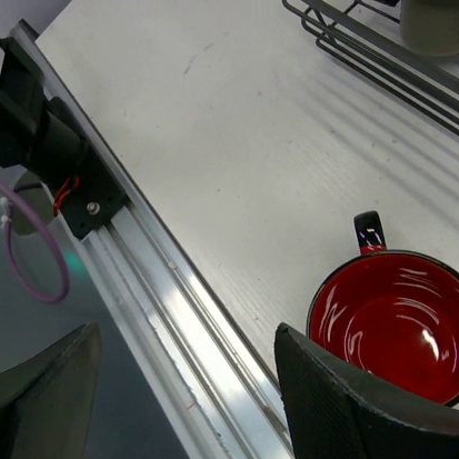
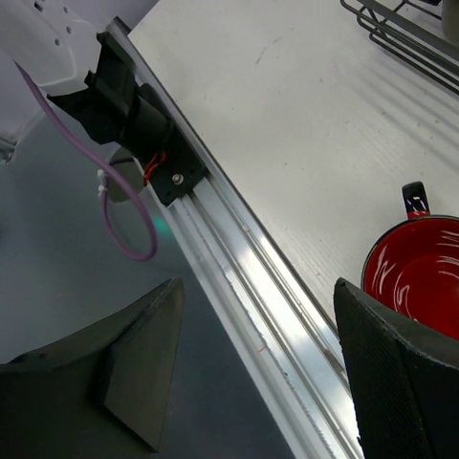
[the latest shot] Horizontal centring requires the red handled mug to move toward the left.
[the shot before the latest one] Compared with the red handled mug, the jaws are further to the left in the image.
